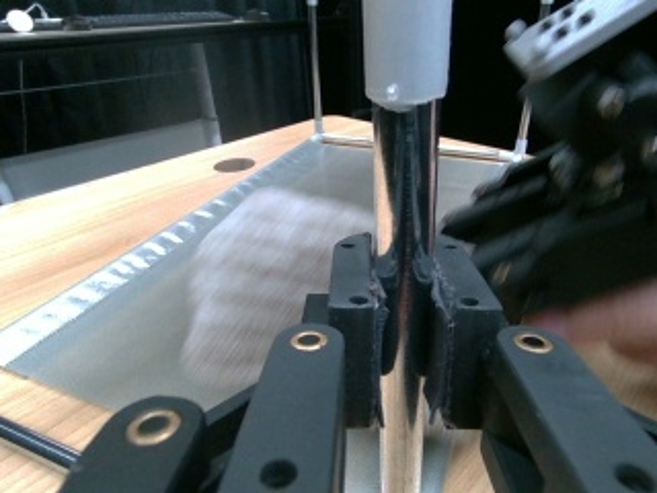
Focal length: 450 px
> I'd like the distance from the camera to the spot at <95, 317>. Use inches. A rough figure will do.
12
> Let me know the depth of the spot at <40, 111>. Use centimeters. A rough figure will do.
159
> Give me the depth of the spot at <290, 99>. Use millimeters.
2443
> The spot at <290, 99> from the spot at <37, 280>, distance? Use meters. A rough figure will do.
2.26
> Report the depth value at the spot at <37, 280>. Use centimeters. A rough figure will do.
34
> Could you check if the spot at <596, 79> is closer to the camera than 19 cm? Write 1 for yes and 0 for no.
1
